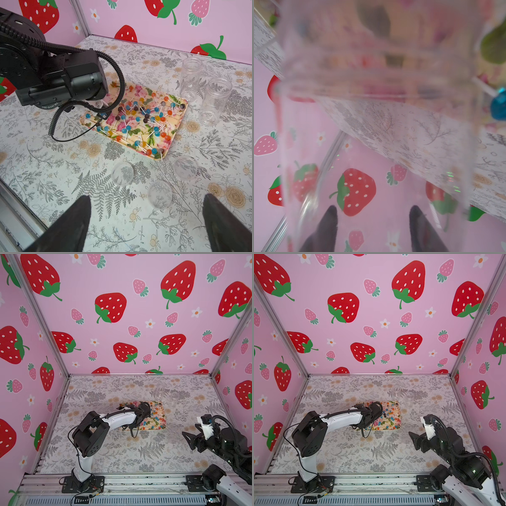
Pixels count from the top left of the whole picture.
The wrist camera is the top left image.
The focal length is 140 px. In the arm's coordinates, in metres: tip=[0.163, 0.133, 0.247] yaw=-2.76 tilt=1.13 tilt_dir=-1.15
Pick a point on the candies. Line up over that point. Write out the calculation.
Candies: at (146, 121)
Where the gripper would land: (158, 229)
Gap right in the picture ≈ -0.023 m
Gap up in the picture ≈ 0.247 m
Picture right, in the arm's axes = (cos(yaw), sin(yaw)) = (cos(-2.76), sin(-2.76)) = (-0.928, -0.372)
Picture up, in the arm's axes = (-sin(yaw), cos(yaw)) = (0.372, -0.928)
Move = gap right · picture right + gap up · picture up = -0.023 · (-0.928, -0.372) + 0.247 · (0.372, -0.928) = (0.113, -0.221) m
New position = tip + move = (0.163, 0.133) + (0.113, -0.221) = (0.276, -0.088) m
Distance to move = √(0.113² + (-0.221)²) = 0.248 m
Lined up before moving (within 0.02 m)? 0.248 ≥ 0.02, so no
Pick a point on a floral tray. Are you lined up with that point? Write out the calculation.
Floral tray: at (183, 104)
Where the gripper would land: (158, 229)
Gap right in the picture ≈ 0.096 m
Gap up in the picture ≈ 0.299 m
Picture right, in the arm's axes = (cos(yaw), sin(yaw)) = (cos(-2.76), sin(-2.76)) = (-0.928, -0.372)
Picture up, in the arm's axes = (-sin(yaw), cos(yaw)) = (0.372, -0.928)
Move = gap right · picture right + gap up · picture up = 0.096 · (-0.928, -0.372) + 0.299 · (0.372, -0.928) = (0.022, -0.313) m
New position = tip + move = (0.163, 0.133) + (0.022, -0.313) = (0.185, -0.180) m
Distance to move = √(0.022² + (-0.313)²) = 0.314 m
Lined up (within 0.02 m)? 0.314 ≥ 0.02, so no
